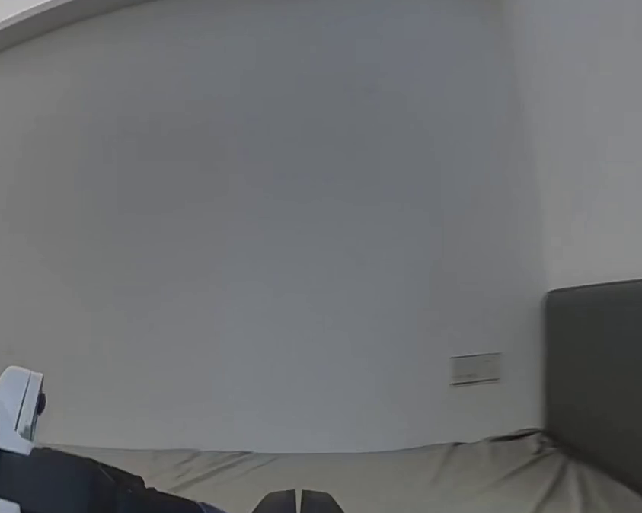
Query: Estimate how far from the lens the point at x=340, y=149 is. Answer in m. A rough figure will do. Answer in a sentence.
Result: The estimated depth of the point at x=340, y=149 from the camera is 1.48 metres.
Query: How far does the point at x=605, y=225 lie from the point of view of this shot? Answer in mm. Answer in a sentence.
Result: The depth of the point at x=605, y=225 is 1046 millimetres.
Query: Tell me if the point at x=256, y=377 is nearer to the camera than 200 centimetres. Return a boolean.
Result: true
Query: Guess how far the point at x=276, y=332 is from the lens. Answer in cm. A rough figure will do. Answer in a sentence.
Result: The distance from the camera to the point at x=276, y=332 is 141 centimetres.
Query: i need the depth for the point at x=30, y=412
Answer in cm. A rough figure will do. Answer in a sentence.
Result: The depth of the point at x=30, y=412 is 18 centimetres.
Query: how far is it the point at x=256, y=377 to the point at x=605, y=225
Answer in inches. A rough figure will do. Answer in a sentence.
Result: As the crow flies, the point at x=256, y=377 to the point at x=605, y=225 is 46 inches.
